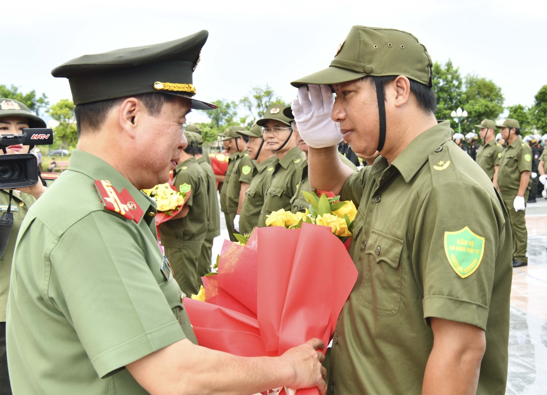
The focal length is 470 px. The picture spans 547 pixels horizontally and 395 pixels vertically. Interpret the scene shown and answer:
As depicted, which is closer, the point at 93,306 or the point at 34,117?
the point at 93,306

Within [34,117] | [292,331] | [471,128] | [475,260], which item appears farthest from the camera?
[471,128]

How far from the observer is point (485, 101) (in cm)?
4325

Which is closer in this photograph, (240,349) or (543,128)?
(240,349)

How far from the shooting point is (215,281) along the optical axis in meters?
2.10

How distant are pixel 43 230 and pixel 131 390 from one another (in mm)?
515

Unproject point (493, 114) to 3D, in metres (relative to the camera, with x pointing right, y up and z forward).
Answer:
(20.36, 7.70, 43.34)

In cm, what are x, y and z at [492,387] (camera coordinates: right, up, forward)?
(77, -67, 165)

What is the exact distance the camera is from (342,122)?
192 cm

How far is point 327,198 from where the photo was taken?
214 centimetres

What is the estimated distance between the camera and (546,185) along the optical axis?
1073cm

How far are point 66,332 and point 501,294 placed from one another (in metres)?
1.42

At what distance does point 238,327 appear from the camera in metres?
1.84

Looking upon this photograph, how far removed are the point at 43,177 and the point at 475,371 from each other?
3337 mm

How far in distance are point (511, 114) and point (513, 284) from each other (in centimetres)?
3524

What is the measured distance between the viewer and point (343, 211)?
80.1 inches

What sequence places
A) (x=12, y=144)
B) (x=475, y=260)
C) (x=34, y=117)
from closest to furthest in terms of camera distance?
(x=475, y=260)
(x=12, y=144)
(x=34, y=117)

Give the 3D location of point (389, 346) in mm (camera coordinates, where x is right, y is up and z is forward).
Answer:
(399, -512, 1604)

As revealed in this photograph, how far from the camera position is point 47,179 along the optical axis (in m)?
3.71

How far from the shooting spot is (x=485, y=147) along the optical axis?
447 inches

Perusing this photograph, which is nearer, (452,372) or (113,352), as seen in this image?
(113,352)

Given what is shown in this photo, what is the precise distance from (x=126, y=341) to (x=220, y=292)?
0.85 meters

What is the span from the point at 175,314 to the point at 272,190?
3.88 metres
